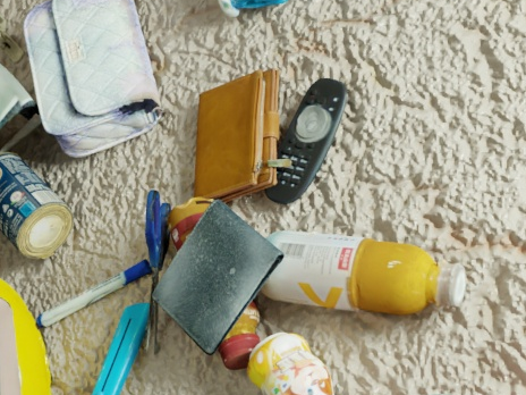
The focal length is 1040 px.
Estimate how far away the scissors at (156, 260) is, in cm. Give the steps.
Opposite edges: (158, 192), (153, 347)
Physical span across the view ~ 15.7 cm
Span in the image = sqrt((158 - 153)**2 + (347 - 192)**2) = 155 px
Distance from the camera = focal length * physical span / span in the image = 1040 * 15.7 / 155 = 105.3 cm
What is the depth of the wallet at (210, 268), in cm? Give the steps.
Opposite edges: (250, 225), (177, 324)
Physical span across the view ~ 11.6 cm
Span in the image = sqrt((250 - 177)**2 + (324 - 225)**2) = 123 px
Distance from the camera = focal length * physical span / span in the image = 1040 * 11.6 / 123 = 98.1 cm
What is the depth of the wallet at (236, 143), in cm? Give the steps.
Opposite edges: (241, 76), (235, 198)
Physical span across the view ~ 12.5 cm
Span in the image = sqrt((241 - 235)**2 + (198 - 76)**2) = 122 px
Distance from the camera = focal length * physical span / span in the image = 1040 * 12.5 / 122 = 106.6 cm
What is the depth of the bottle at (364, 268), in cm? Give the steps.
Opposite edges: (277, 265), (466, 286)
Physical span across the view ~ 17.3 cm
Span in the image = sqrt((466 - 277)**2 + (286 - 265)**2) = 190 px
Distance from the camera = focal length * physical span / span in the image = 1040 * 17.3 / 190 = 94.7 cm
